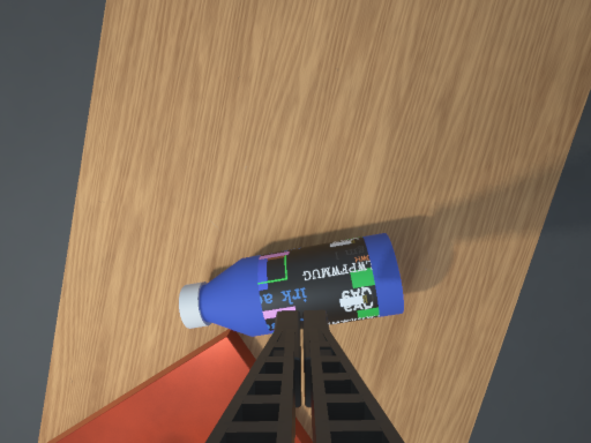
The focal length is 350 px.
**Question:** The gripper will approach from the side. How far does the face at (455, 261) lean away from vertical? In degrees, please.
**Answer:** 90

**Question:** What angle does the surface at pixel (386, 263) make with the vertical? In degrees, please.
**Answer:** 60

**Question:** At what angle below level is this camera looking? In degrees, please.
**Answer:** 82

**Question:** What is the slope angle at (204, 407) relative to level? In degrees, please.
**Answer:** 0

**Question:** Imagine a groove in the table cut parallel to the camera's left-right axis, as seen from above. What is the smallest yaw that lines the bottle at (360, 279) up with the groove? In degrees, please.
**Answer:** 11

